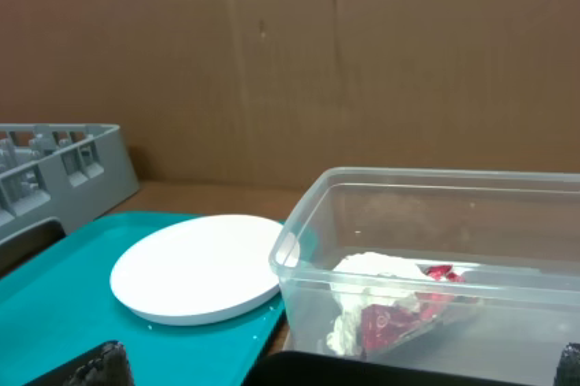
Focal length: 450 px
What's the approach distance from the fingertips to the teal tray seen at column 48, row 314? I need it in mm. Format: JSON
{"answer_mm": 261}
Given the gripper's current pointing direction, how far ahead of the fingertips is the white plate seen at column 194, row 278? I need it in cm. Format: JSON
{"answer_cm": 30.3}
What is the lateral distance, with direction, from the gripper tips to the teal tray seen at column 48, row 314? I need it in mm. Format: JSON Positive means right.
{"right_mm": -278}
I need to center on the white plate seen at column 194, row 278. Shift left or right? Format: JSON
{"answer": "left"}
